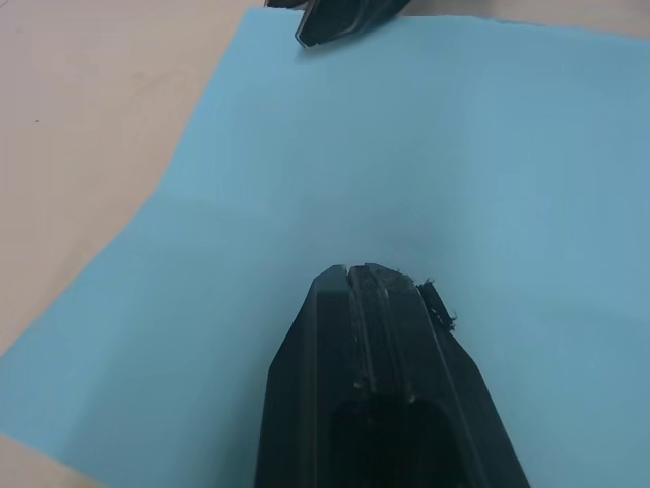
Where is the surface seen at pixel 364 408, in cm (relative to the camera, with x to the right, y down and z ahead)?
(0.5, 2.3, 5.6)

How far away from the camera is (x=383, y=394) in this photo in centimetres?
5.7

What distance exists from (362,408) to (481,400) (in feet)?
0.060

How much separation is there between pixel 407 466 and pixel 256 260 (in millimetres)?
59

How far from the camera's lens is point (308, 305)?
0.071 m

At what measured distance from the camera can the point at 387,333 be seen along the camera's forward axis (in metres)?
0.064

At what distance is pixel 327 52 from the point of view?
0.430 ft

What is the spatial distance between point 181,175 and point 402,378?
0.286 ft

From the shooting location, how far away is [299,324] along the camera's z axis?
0.070 m

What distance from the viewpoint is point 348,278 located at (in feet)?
0.256

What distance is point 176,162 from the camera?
0.122 m

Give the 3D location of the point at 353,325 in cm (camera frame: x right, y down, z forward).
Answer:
(0.5, 1.3, 6.5)

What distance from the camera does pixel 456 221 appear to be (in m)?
0.099

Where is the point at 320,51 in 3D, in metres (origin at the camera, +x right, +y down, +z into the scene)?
(-0.002, -0.063, 0.132)

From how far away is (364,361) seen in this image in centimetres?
6.0
